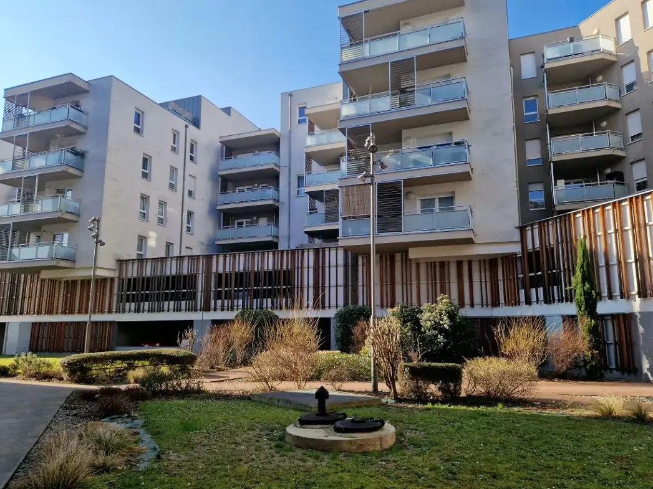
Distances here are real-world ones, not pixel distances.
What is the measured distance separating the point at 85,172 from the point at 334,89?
17.9 m

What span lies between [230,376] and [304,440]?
35.7 ft

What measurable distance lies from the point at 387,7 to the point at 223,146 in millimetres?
20425

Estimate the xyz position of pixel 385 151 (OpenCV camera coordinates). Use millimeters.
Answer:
(2921, -4602, 23896)

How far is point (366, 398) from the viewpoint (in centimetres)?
1015

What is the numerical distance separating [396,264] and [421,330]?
23.8 ft

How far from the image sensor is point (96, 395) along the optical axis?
40.2 ft

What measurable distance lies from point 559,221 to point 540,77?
14.3 metres

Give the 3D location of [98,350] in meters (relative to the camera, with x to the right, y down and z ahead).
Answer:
(-13.82, 6.44, 29.88)

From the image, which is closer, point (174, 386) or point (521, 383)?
point (521, 383)

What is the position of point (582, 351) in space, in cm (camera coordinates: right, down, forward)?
(837, 350, 1572)

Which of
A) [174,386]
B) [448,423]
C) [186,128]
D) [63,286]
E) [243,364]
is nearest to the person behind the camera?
[448,423]

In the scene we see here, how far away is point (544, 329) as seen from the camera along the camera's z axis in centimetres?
1772

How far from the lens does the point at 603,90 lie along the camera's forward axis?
25.8m

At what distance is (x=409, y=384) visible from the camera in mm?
10923

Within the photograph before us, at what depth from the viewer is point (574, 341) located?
51.7 ft

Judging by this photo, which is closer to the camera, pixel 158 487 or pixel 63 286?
pixel 158 487

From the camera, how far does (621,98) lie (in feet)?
85.0

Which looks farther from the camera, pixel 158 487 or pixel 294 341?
pixel 294 341

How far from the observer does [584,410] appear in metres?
9.65

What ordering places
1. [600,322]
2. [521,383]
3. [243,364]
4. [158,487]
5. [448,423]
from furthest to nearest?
[243,364] > [600,322] > [521,383] > [448,423] > [158,487]

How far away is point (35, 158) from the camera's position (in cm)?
3098

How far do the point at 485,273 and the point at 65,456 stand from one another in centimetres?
1998
